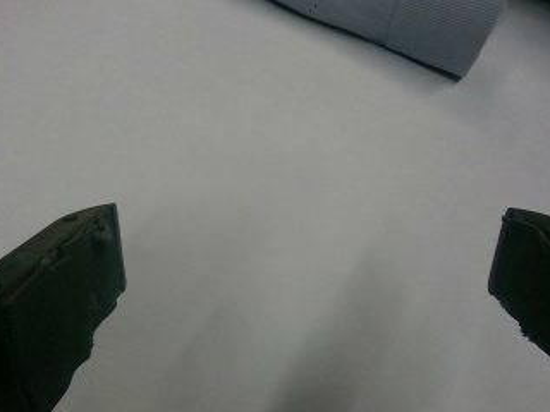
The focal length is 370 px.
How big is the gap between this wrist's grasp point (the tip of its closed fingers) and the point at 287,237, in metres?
0.043

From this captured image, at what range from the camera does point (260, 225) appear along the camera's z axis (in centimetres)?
15.7

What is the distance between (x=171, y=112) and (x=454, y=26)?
17.1cm

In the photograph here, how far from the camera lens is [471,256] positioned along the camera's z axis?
0.535 ft

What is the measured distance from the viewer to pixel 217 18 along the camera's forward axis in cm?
24.0

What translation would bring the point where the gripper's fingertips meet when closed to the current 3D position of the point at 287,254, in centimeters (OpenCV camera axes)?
(-0.3, 1.2, 3.7)

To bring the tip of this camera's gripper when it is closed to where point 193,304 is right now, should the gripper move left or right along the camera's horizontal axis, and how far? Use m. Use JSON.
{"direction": "left", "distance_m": 0.038}

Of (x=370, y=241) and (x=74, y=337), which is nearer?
(x=74, y=337)

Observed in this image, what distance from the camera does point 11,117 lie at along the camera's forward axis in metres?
0.171

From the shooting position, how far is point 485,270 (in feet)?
0.525

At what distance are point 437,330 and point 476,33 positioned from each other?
175 mm

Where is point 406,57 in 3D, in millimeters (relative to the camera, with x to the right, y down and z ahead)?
(86, -98, 245)

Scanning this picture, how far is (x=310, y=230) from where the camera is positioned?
0.159 m

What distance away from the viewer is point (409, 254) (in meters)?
0.159

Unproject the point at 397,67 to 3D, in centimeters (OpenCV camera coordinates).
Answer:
(7.8, -8.8, 23.7)

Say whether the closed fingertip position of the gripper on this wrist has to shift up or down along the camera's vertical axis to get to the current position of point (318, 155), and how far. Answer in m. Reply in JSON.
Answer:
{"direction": "up", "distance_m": 0.033}

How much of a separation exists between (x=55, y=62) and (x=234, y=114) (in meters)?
0.100

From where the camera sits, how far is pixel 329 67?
227 millimetres

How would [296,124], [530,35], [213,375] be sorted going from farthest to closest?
[530,35] → [296,124] → [213,375]

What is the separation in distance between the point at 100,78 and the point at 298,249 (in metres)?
0.138

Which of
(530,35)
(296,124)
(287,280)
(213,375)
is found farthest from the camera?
(530,35)

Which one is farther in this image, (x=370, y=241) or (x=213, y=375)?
(x=370, y=241)

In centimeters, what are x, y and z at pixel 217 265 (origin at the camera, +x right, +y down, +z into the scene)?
(-2.2, 2.3, 14.4)

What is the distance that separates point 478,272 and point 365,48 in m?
0.159

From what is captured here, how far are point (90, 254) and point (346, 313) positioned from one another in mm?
96

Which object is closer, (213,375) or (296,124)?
(213,375)

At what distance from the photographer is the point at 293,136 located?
7.46 inches
